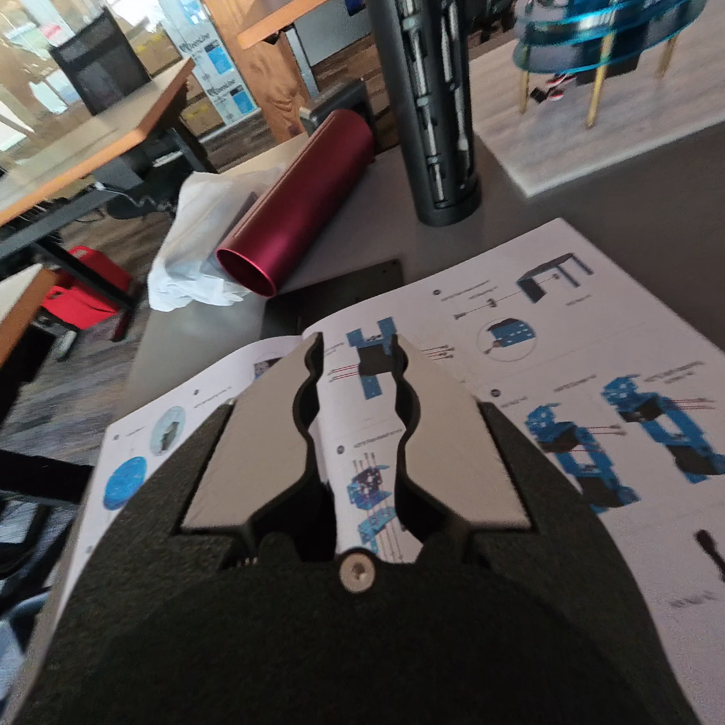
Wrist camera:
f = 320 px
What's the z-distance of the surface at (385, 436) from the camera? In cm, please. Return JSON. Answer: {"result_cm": 18.5}
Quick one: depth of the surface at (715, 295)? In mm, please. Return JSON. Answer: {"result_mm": 167}
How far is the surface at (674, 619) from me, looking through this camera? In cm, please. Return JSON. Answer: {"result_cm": 11.4}
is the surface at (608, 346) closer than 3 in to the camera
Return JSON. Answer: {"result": false}
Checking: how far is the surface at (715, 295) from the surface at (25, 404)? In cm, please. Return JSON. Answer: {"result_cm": 289.3}
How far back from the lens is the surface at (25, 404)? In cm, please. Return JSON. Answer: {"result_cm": 194.4}
